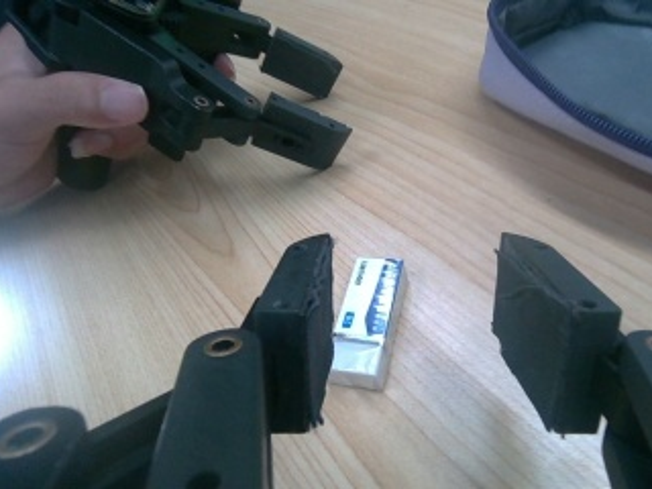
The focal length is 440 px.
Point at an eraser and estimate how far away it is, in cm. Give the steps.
Position in the image: (365, 327)
Edges: (353, 385), (379, 260)
Span in pixels = √((379 − 353)² + (385 − 260)²) = 128 px
Actual span ≈ 4.3 cm
Depth = focal length × actual span / span in pixels = 440 × 4.3 / 128 = 14.8 cm
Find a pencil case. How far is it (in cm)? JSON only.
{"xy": [593, 66], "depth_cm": 21.1}
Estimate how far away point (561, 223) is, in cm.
16.5
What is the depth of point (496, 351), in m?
0.137
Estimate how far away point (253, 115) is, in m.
0.176
